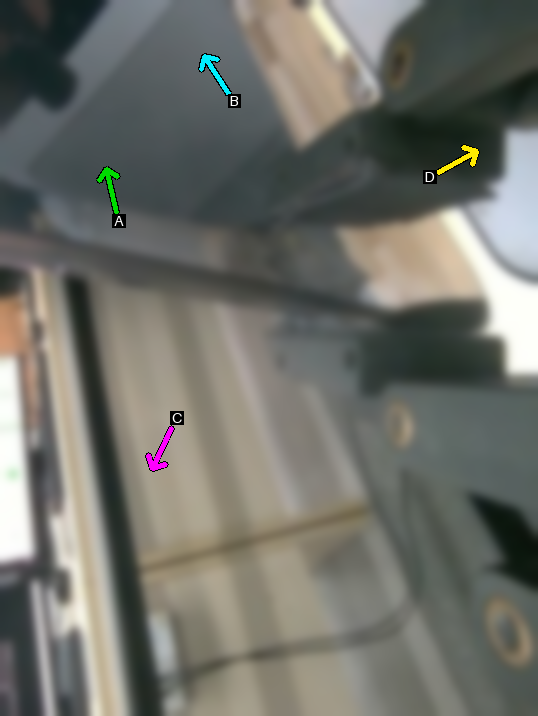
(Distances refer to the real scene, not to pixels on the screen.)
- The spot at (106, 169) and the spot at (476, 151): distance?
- roughly 3 inches
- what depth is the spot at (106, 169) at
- roughly 4 inches
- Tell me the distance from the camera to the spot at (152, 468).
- roughly 51 inches
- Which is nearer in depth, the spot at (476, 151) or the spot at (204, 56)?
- the spot at (476, 151)
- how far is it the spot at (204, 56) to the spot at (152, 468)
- roughly 48 inches
